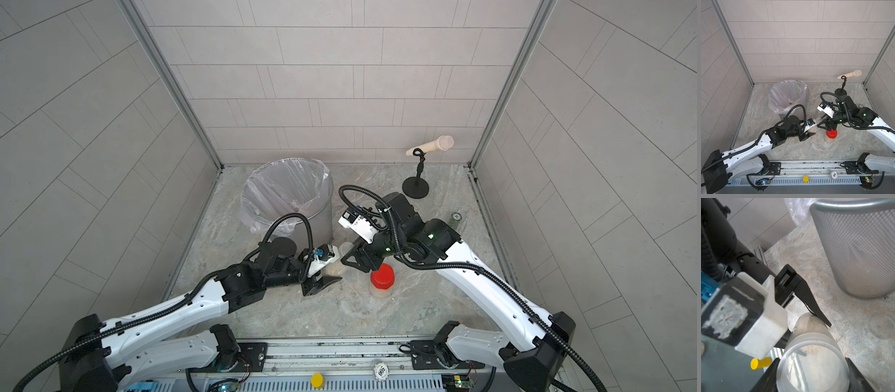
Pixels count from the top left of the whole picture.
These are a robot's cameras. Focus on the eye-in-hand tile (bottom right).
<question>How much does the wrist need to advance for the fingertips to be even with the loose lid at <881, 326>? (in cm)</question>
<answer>18.5 centimeters forward.</answer>
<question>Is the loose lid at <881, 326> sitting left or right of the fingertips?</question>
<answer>It's right for the loose lid at <881, 326>.</answer>
